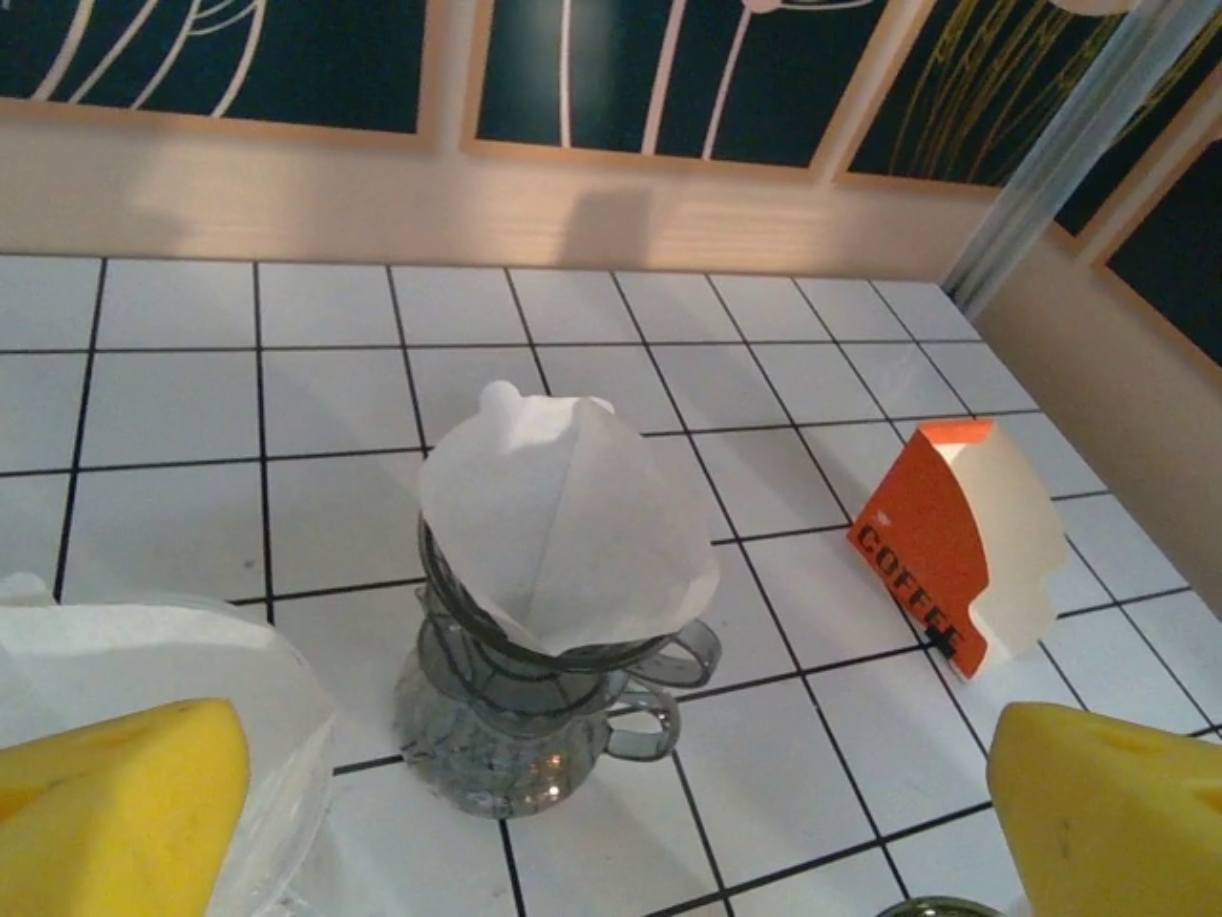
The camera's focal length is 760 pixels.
What does the orange box measure across? I need it in centimetres. Digits only.

12.3

What's the z-distance of the orange box from the camera? I need it in centimetres. Digits only.

48.2

